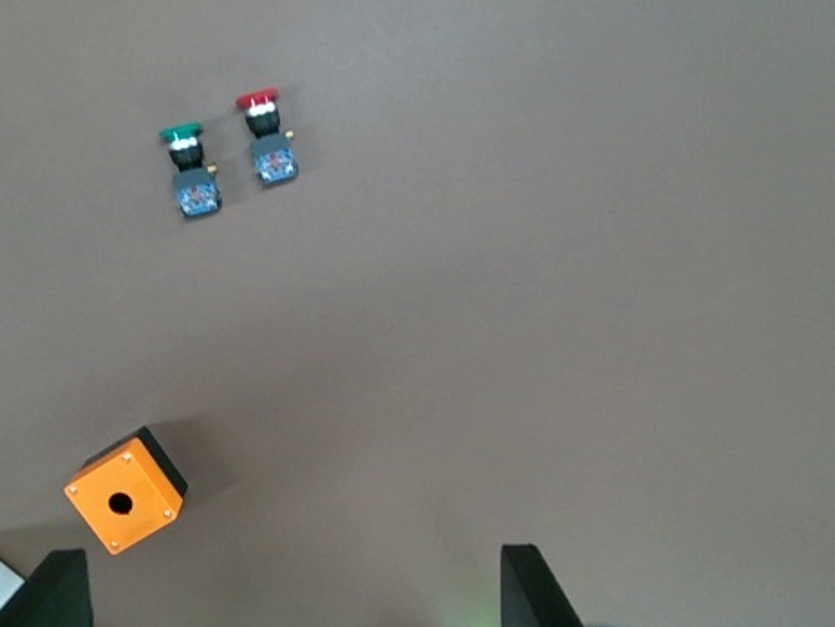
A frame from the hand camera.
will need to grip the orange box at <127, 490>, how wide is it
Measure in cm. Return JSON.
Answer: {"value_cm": 9.0}
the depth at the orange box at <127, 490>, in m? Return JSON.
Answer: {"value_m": 0.625}
